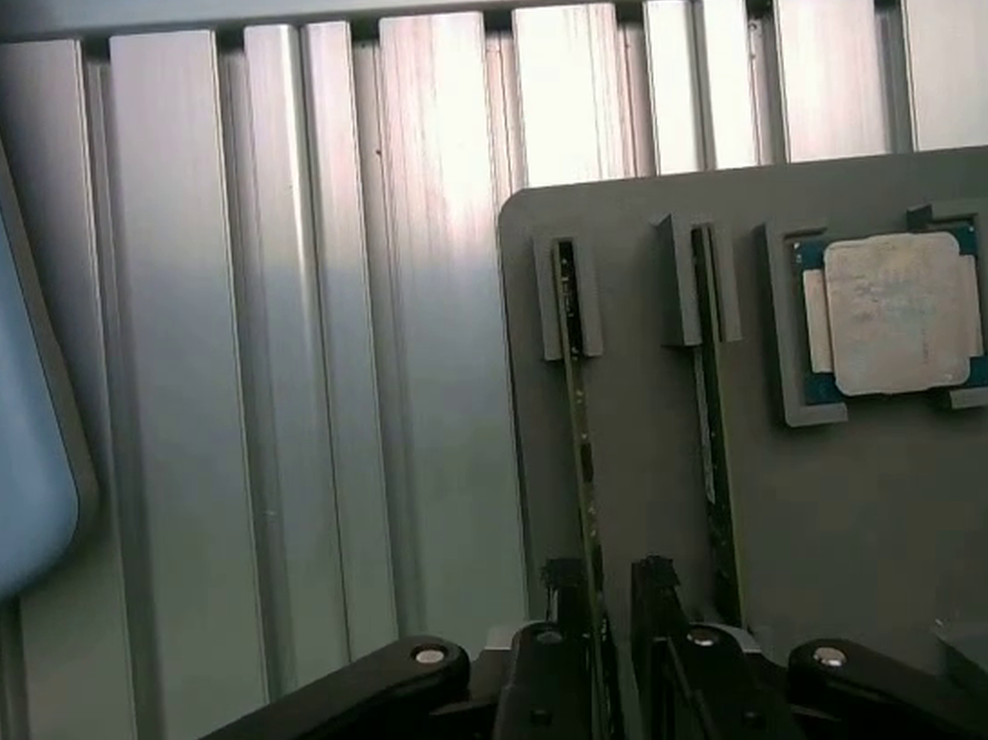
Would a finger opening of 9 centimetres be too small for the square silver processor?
no
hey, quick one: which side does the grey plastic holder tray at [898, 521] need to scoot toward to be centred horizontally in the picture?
left
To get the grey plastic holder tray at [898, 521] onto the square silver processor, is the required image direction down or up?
up
